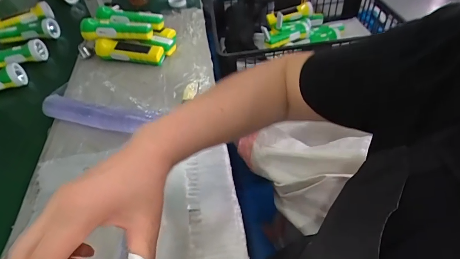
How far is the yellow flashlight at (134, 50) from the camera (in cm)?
70.2
